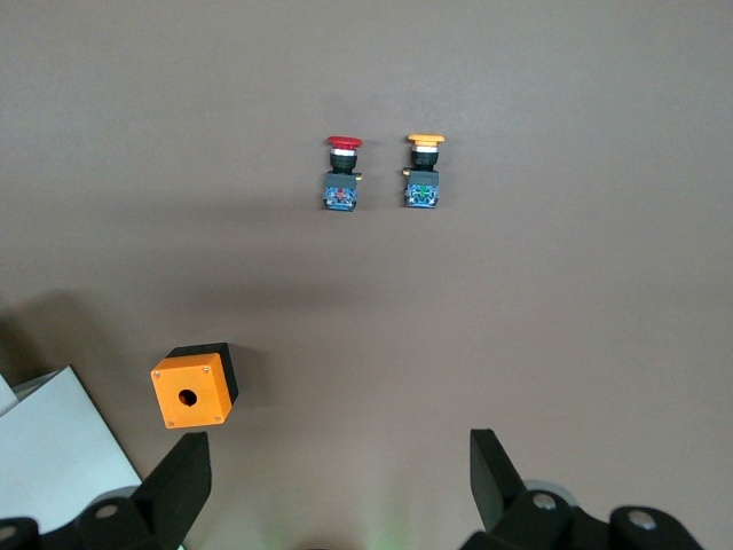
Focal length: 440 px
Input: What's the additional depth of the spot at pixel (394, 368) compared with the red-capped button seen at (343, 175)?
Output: The camera's distance to the spot at pixel (394, 368) is greater than its distance to the red-capped button seen at (343, 175) by 0.094 m.
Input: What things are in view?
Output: Two push buttons, orange box, white object, black gripper fingers
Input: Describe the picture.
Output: A plain grey surface holds two small push buttons and an orange and black box with a hole, with a white object at the left edge and black gripper fingers at the bottom.
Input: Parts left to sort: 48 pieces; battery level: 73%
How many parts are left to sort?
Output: There are 48 pieces left to sort.
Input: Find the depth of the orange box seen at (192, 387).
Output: In this image, the depth of the orange box seen at (192, 387) is roughly 0.509 m.
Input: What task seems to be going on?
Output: A gripper seems to be about to handle small push buttons and an orange box on a plain surface.
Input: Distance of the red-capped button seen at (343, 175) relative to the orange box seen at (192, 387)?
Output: The 3D distance between the orange box seen at (192, 387) and the red-capped button seen at (343, 175) comes to 0.296 m.
